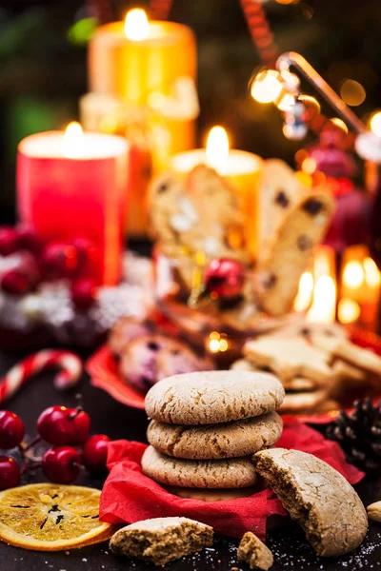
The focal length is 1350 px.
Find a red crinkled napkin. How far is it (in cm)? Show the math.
Location: (220, 516)
Edges: (102, 501), (361, 472)
Apparent span = √((361 - 102)² + (501 - 472)²) = 261 px
Actual span ≈ 11.9 cm
Depth = focal length · actual span / apparent span = 1350 · 11.9 / 261 = 61.6 cm
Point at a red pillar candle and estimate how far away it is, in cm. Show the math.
Location: (76, 190)
Edges: (46, 133), (118, 278)
Apparent span = √((118 - 46)² + (278 - 133)²) = 162 px
Actual span ≈ 10.8 cm
Depth = focal length · actual span / apparent span = 1350 · 10.8 / 162 = 90.0 cm
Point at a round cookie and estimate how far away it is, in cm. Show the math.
Location: (213, 397)
Edges: (145, 403), (284, 391)
Apparent span = √((284 - 145)² + (403 - 391)²) = 140 px
Actual span ≈ 6.3 cm
Depth = focal length · actual span / apparent span = 1350 · 6.3 / 140 = 60.8 cm
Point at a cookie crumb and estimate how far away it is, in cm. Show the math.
Location: (161, 539)
Edges: (110, 543), (212, 535)
Apparent span = √((212 - 110)² + (543 - 535)²) = 102 px
Actual span ≈ 4.5 cm
Depth = focal length · actual span / apparent span = 1350 · 4.5 / 102 = 59.6 cm
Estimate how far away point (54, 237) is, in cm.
90.1
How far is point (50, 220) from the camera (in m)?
0.90
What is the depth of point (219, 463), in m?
0.61
